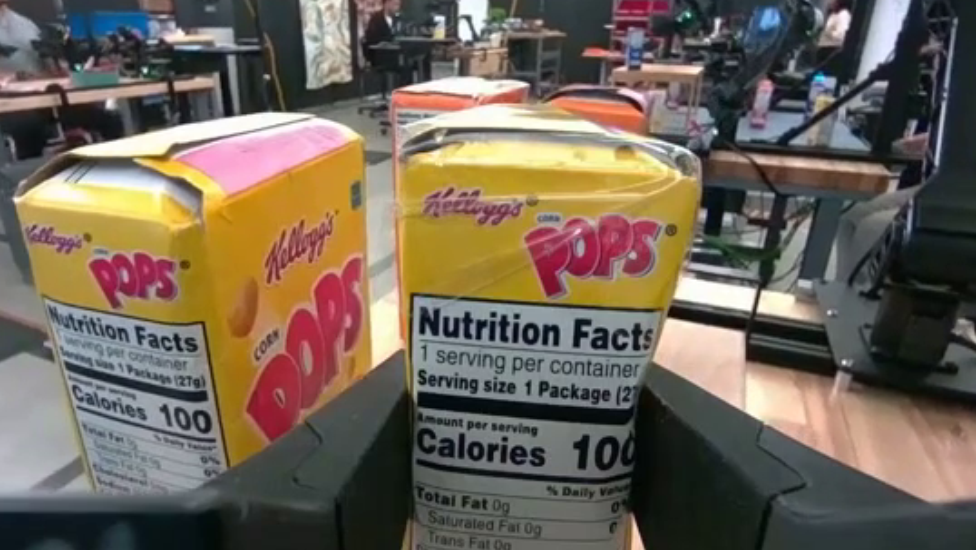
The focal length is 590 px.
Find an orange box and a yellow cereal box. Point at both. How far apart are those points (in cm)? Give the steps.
Orange box: pixel (612, 106), depth ≈ 22.4 cm
Yellow cereal box: pixel (550, 200), depth ≈ 7.5 cm
Offset in the image plane ≈ 7.1 cm
Depth offset = 22.4 - 7.5 = 14.9 cm
Total distance = √(offset in the image plane² + depth offset²) = √(7.1² + 14.9²) = 16.5 cm
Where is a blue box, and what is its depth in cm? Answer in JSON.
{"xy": [95, 24], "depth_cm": 341.7}
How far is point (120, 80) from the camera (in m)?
2.984
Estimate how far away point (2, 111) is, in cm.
247.1
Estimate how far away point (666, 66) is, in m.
1.854
